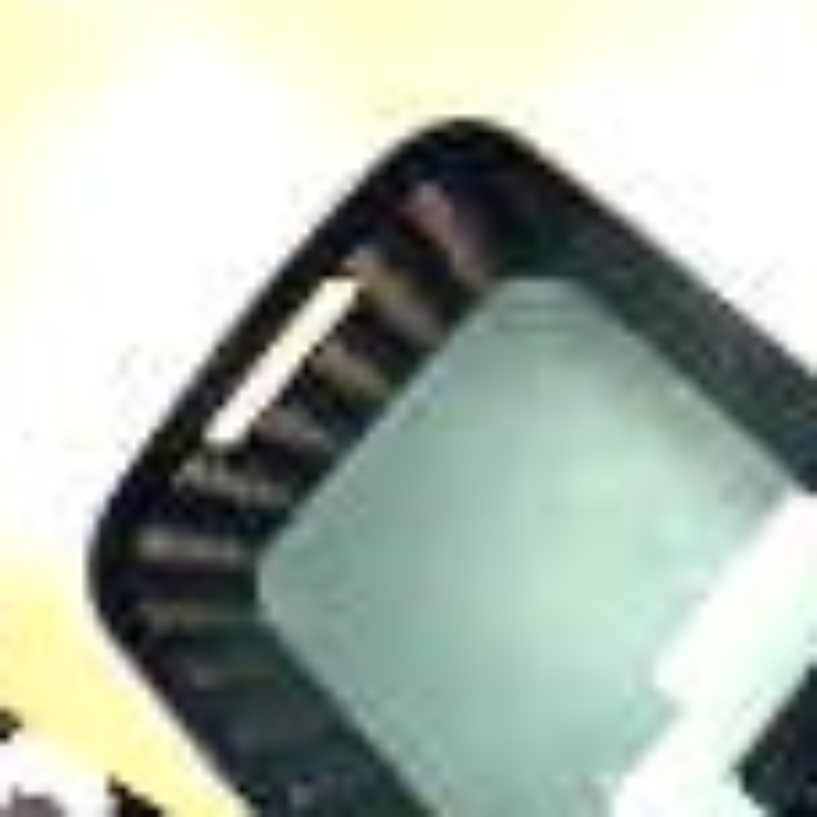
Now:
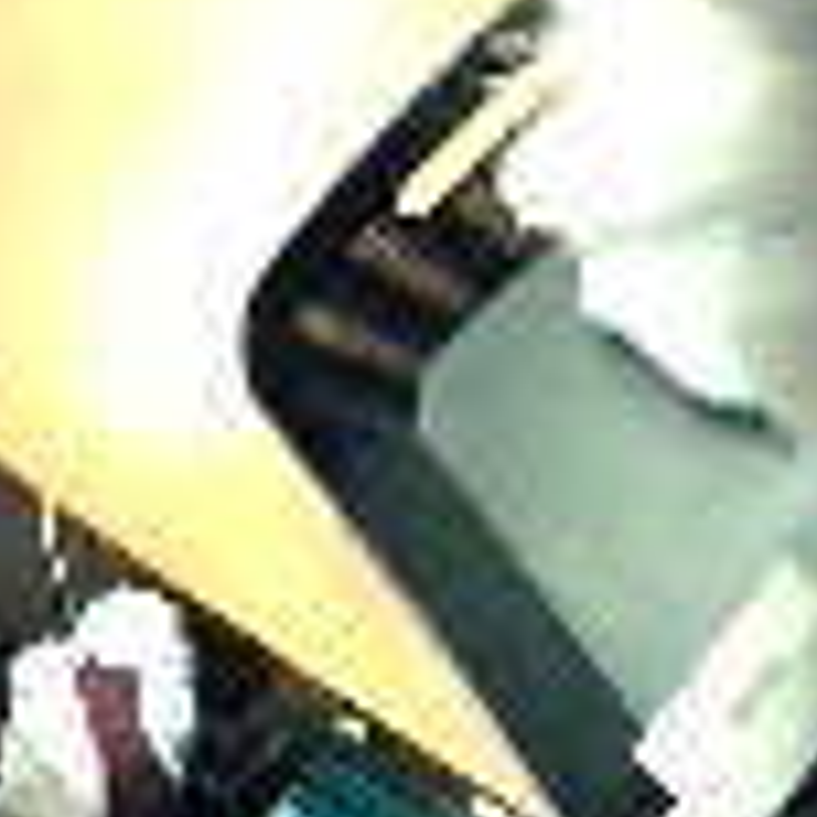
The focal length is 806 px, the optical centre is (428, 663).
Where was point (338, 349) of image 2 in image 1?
[179, 556]
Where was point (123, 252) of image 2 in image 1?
[0, 442]
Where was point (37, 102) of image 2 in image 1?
out of view
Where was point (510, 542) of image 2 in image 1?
[349, 709]
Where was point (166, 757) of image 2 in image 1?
out of view
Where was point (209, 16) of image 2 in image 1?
[61, 212]
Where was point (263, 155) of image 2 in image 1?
[115, 353]
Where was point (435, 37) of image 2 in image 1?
[255, 237]
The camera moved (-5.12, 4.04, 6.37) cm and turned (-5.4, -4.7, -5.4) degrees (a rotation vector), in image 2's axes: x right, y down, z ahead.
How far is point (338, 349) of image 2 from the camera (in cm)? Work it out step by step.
Match in image 1: (179, 556)
Lens distortion: too large to triangulate
Depth by eye ≈ 37.5 cm
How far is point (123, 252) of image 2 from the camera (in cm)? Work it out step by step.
Match in image 1: (0, 442)
Lens distortion: too large to triangulate
Depth by eye ≈ 54.0 cm
